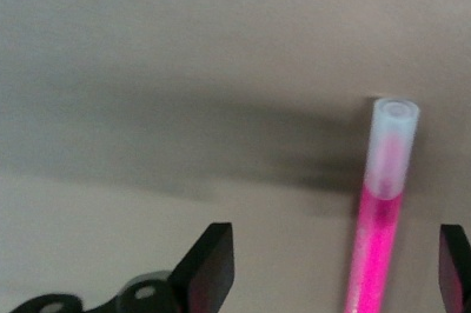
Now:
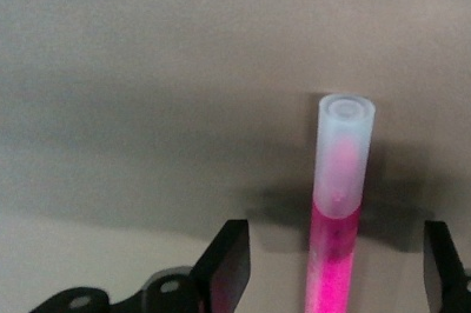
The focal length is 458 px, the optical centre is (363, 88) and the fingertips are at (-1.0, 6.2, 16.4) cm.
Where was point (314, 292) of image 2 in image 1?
[361, 264]
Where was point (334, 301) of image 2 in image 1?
[377, 272]
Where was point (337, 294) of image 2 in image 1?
[380, 266]
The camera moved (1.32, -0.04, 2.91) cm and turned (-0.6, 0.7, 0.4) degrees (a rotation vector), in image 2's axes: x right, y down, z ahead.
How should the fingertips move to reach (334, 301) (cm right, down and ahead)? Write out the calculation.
Match in image 1: (377, 272)
Lens distortion: small
With the camera's turn undone = (377, 272) rotated by (0.6, -0.7, -0.4) degrees = (373, 266)
Shift in x = 373 - 334 = 39 px
Pixels from centre = 373 - 363 = 10 px
Depth = (focal length * move right - pixels from centre * move ahead) / shift = (458 * 1.32 - 10 * 2.91) / 39 = (604.56 - 29.1) / 39 = 575.46 / 39 = 14.8 cm
Right of the camera = (x - centre x) * depth / focal length = (334 - 363) * 14.8 / 458 = -0.9 cm
Down from the camera = (y - centre y) * depth / focal length = (301 - 88) * 14.8 / 458 = 6.9 cm
Offset = (right, down, depth) - fingertips = (-0.9, 6.9, 14.8) - (-1.0, 6.2, 16.4) = (0.1, 0.7, -1.6) cm
Would closing now pinch that exact spot? yes
